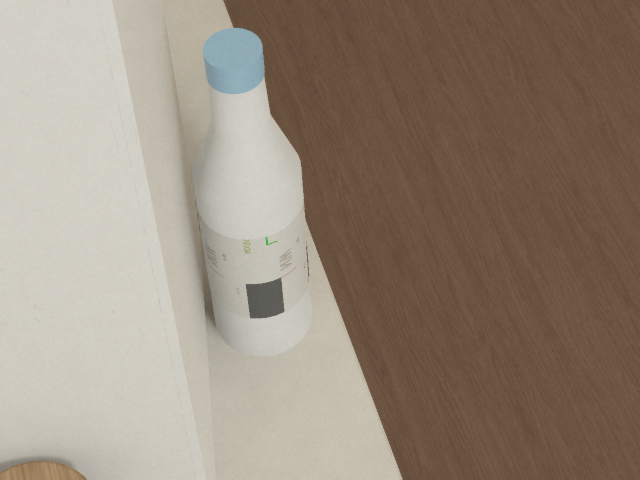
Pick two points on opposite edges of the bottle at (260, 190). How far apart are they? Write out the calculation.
True size ~ 5.8 cm
Edge pixels: (196, 198), (302, 185)
Size in pixels = sqrt((302 - 196)**2 + (198 - 185)**2) = 107 px
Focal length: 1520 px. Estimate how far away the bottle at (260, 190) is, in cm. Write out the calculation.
Depth = focal length * true size / size in pixels = 1520 * 5.8 / 107 = 82.4 cm
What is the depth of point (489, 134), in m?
2.022
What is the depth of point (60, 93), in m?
0.543
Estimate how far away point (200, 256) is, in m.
0.959
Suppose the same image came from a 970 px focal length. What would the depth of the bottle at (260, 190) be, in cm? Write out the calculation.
Depth = focal length * true size / size in pixels = 970 * 5.8 / 107 = 52.6 cm
